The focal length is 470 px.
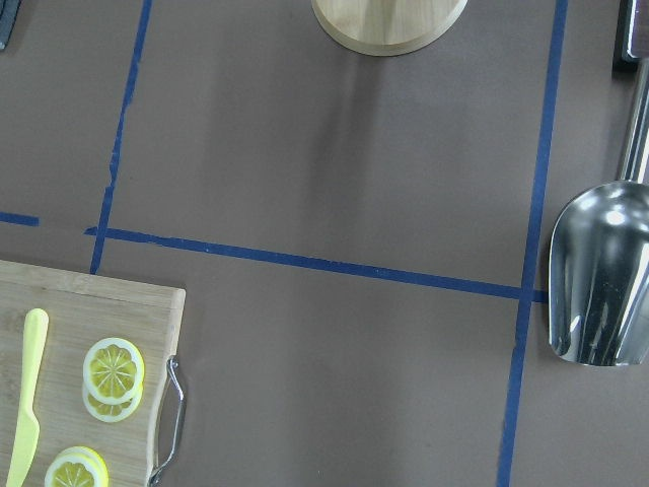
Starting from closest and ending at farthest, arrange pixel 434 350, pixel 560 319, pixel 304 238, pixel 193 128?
1. pixel 560 319
2. pixel 434 350
3. pixel 304 238
4. pixel 193 128

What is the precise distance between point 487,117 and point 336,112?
0.136m

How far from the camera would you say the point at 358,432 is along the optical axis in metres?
0.407

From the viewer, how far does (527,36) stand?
1.378ft

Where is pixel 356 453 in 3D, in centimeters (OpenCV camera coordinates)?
(2.7, 18.3, 40.6)

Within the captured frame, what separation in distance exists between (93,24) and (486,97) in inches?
16.02

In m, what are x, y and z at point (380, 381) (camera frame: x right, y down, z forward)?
(0.048, 0.122, 0.409)

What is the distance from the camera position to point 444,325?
40.6cm

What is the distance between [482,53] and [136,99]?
0.338 metres

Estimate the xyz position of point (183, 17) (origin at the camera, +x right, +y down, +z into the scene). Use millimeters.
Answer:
(-145, -228, 477)

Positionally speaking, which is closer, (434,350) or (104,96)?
(434,350)

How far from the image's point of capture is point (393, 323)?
0.412 metres

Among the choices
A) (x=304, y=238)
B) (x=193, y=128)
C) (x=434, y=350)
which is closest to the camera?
(x=434, y=350)

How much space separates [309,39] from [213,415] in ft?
1.200

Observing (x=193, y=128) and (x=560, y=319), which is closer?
(x=560, y=319)

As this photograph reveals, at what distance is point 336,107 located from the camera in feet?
1.447

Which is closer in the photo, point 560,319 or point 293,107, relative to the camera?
point 560,319

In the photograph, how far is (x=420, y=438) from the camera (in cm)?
39.9

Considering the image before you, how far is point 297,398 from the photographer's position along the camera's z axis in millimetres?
419

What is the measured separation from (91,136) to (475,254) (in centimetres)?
39.4

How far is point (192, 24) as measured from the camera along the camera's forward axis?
474mm

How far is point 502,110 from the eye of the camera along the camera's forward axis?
417mm

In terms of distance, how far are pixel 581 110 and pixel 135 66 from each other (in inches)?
16.85
